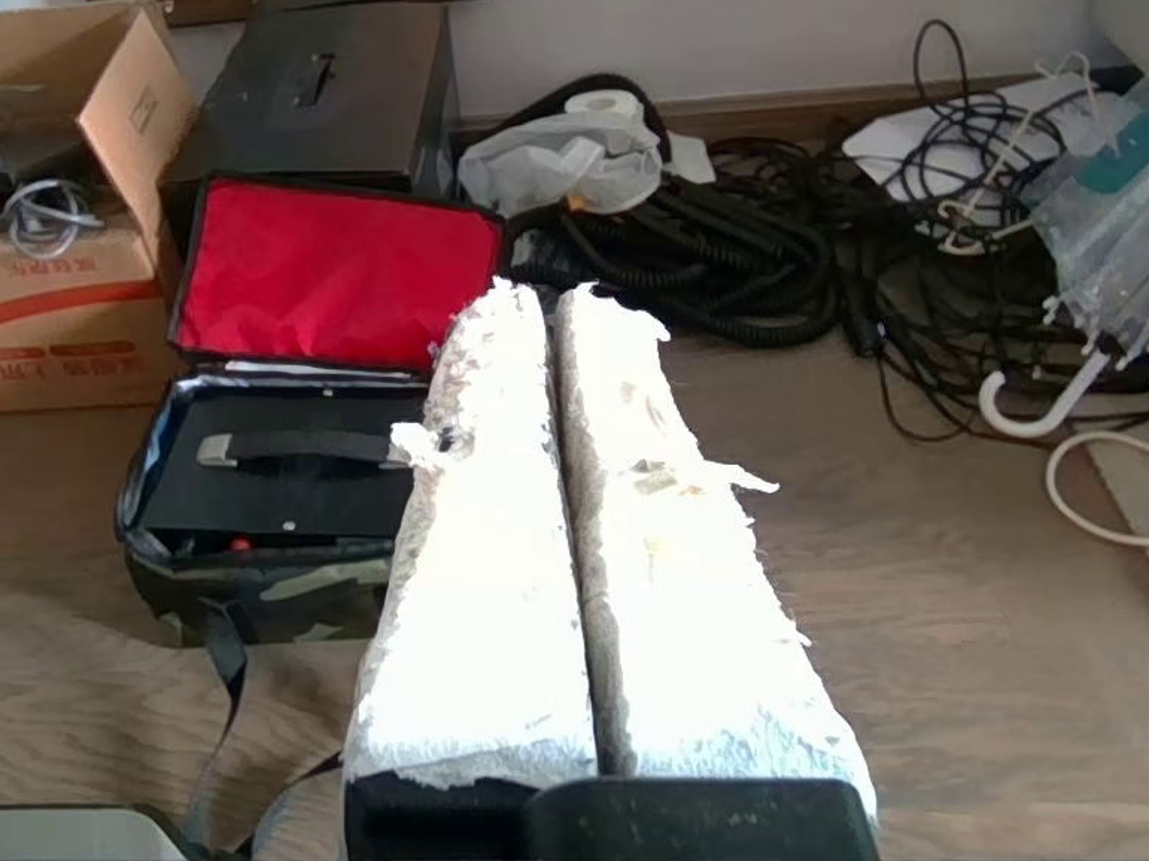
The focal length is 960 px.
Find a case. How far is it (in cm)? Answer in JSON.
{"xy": [331, 273], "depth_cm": 89.1}
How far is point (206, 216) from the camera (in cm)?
92.6
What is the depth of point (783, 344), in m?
1.040
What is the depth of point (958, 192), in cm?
107.2
